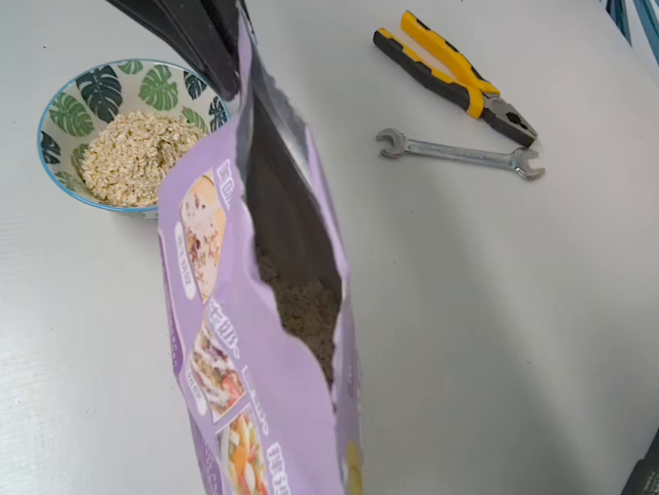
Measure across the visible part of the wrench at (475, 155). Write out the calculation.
Physical span ≈ 13.5 cm
Edge pixels: (379, 140), (529, 164)
Span in the image = √((529 - 379)² + (164 - 140)²) = 152 px
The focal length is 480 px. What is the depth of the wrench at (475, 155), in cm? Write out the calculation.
Distance = focal length · physical span / span in the image = 480 · 13.5 / 152 = 42.6 cm
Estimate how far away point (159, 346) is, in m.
0.321
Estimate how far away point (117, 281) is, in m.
0.335
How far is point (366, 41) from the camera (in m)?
0.470
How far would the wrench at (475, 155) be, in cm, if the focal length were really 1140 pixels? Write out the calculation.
Distance = focal length · physical span / span in the image = 1140 · 13.5 / 152 = 101.2 cm
